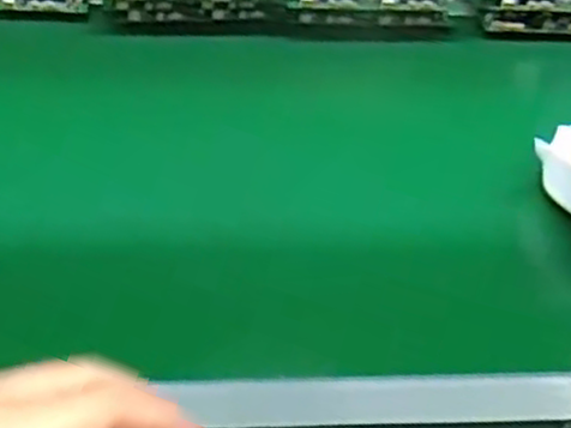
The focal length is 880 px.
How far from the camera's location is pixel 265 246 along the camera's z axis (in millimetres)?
1209

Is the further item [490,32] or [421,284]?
[421,284]

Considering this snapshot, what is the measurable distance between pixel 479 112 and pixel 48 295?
0.615 meters

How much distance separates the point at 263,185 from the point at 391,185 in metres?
0.180

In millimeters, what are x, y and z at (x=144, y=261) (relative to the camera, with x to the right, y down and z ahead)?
(-185, 63, 1150)

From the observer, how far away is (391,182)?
121.8 cm

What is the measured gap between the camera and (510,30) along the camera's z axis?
0.799 meters

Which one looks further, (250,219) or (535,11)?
(250,219)

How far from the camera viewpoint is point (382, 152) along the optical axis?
1209mm

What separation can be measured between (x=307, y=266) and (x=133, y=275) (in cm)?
24.1

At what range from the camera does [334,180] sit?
121.4cm

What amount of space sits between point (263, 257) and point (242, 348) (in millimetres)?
128

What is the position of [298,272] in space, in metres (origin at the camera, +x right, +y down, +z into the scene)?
(0.017, 0.081, 1.218)

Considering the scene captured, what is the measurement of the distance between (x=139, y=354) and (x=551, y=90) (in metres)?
0.645

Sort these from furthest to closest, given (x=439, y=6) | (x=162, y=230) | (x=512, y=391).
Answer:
(x=162, y=230), (x=439, y=6), (x=512, y=391)

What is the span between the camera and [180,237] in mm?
1165

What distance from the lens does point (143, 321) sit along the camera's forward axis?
115.8cm

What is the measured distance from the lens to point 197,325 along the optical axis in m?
1.186

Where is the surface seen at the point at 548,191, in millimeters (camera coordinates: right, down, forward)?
(184, -16, 620)

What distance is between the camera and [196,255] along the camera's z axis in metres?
1.176

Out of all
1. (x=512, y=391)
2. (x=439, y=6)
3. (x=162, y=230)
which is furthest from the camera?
(x=162, y=230)

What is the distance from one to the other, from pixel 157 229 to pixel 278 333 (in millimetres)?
227

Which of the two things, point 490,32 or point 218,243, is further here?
point 218,243
